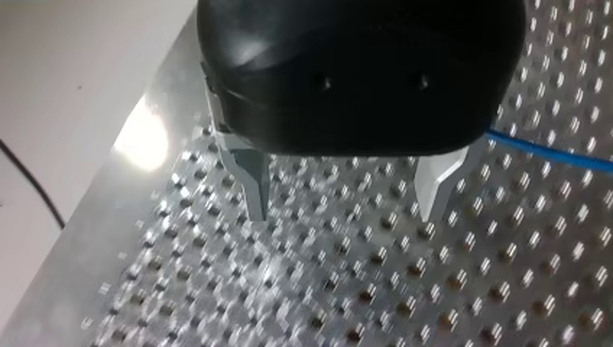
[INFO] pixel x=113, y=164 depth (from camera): 29.7 centimetres
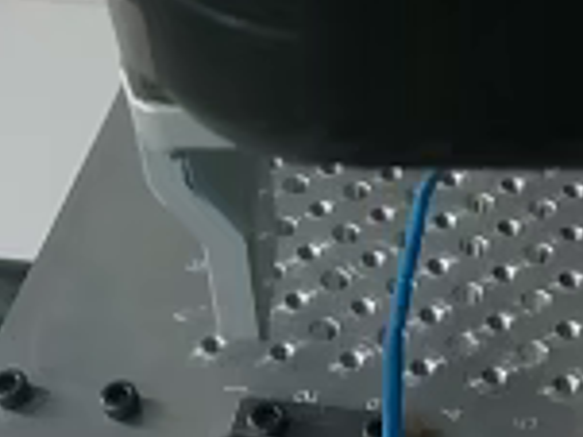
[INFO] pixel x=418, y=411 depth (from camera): 31.9 centimetres
